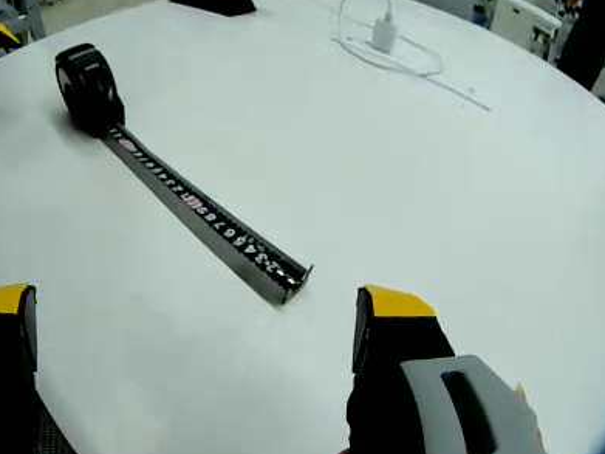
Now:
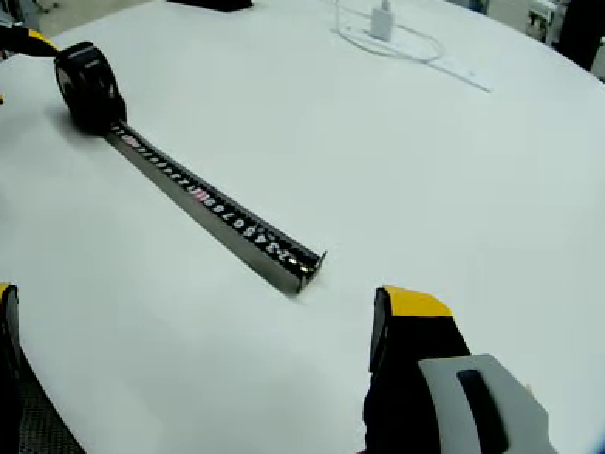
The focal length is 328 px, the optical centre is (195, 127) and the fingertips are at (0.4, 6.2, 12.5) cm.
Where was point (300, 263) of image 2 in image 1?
[287, 274]
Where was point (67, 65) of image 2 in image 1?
[67, 67]
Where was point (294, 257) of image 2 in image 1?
[282, 269]
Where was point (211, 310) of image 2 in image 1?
[199, 316]
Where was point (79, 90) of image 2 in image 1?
[79, 92]
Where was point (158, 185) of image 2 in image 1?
[153, 190]
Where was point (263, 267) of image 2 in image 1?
[251, 276]
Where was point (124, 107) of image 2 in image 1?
[123, 110]
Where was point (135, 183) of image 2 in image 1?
[130, 187]
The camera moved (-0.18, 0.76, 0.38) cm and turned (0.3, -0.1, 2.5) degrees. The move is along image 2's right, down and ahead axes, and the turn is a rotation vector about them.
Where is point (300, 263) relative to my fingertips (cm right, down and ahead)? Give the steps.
Same point in image 1: (287, 274)
Lens distortion: too large to triangulate
Estimated depth ≈ 17.8 cm
Right of the camera ≈ 6.3 cm
Down from the camera ≈ 8.1 cm
From the fingertips = (right, down, depth) - fingertips = (6.3, 8.1, 17.8) - (0.4, 6.2, 12.5) = (5.9, 1.9, 5.3) cm
Between the fingers? no
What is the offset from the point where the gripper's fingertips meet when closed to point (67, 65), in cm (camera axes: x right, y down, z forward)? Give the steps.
Same point in image 1: (67, 67)
Lens distortion: small
Corrected for the turn = (67, 67) rotated by (-0.3, 0.1, -2.5) degrees = (65, 74)
Parallax in y = 74 - 65 = 9 px, too small to triangulate
Estimated depth ≈ 30.8 cm
Right of the camera ≈ -12.9 cm
Down from the camera ≈ -6.2 cm
From the fingertips = (right, down, depth) - fingertips = (-12.9, -6.2, 30.8) - (0.4, 6.2, 12.5) = (-13.3, -12.4, 18.3) cm
Between the fingers? no
